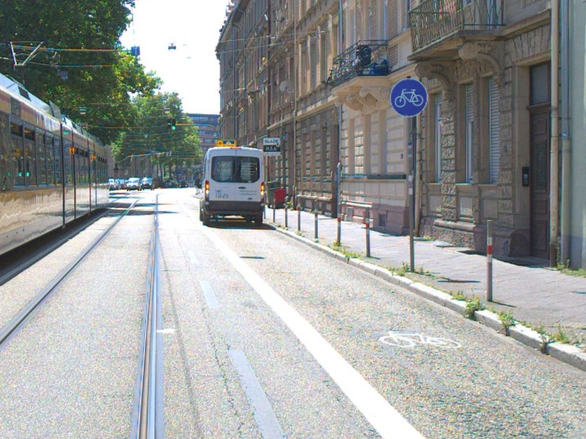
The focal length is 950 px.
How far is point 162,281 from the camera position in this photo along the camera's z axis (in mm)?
14199

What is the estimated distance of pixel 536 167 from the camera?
698 inches

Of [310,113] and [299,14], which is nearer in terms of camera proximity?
[310,113]

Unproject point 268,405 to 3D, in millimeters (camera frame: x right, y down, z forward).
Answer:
(-170, 1220, 6598)

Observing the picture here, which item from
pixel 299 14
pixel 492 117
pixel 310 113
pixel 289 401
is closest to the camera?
pixel 289 401

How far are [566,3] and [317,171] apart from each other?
2433 centimetres

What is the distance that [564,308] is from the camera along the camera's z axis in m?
11.3

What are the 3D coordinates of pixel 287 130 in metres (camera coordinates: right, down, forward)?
(-0.30, -4.32, 48.16)

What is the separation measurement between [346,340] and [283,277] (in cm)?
587

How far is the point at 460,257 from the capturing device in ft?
58.7

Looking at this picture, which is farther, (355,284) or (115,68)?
(115,68)

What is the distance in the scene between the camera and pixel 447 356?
28.8ft

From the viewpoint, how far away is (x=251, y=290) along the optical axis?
526 inches

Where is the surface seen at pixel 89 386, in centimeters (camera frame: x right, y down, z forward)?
(-153, 120, 705)

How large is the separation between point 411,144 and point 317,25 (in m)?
14.1

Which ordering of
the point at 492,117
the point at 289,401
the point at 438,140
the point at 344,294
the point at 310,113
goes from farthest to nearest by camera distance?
the point at 310,113, the point at 438,140, the point at 492,117, the point at 344,294, the point at 289,401

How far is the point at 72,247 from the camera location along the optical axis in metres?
21.2

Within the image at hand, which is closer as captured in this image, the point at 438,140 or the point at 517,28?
the point at 517,28

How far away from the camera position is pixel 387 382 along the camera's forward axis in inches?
297

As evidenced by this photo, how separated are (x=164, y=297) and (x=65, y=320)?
7.32 feet

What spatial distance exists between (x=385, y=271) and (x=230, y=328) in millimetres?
6498

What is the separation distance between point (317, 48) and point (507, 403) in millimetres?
33335

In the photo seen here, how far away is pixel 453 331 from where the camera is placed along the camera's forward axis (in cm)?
1036
